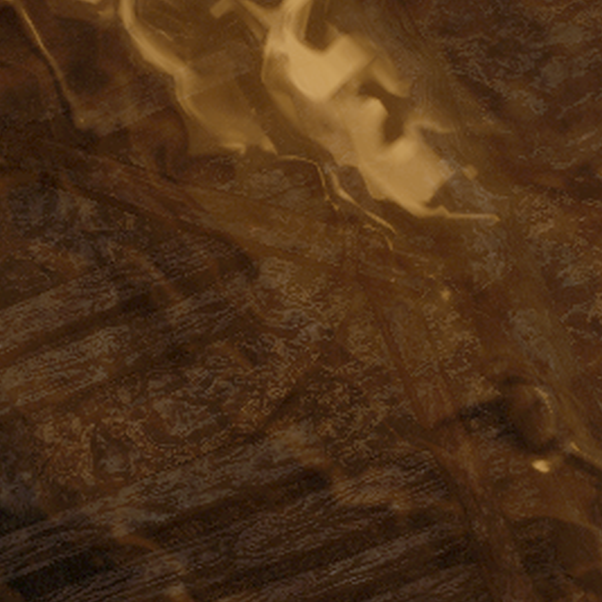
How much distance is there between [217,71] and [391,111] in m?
0.79

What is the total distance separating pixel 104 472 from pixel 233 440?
2.14ft

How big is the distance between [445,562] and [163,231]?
2.18m

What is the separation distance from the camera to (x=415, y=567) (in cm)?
317

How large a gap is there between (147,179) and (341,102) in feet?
3.67

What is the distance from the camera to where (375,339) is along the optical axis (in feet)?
12.1

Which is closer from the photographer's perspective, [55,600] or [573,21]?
[55,600]

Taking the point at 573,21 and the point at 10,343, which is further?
the point at 573,21

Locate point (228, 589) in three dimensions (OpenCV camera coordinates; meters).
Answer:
(-0.34, 1.29, 3.26)

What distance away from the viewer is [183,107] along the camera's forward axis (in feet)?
10.5

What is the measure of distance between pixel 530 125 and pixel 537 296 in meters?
1.14

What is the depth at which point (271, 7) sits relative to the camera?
3.15 metres

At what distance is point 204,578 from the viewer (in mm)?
3174

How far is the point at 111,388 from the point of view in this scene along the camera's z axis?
3.59 m

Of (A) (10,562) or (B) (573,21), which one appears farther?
(B) (573,21)

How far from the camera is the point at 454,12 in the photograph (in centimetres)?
377

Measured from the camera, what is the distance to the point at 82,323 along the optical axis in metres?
3.30

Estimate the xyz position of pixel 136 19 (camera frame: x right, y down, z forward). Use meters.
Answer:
(-0.84, -1.42, 3.51)

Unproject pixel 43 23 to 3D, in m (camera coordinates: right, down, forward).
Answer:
(-1.24, -1.33, 3.30)

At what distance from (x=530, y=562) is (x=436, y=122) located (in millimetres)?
1871

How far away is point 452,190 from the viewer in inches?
119
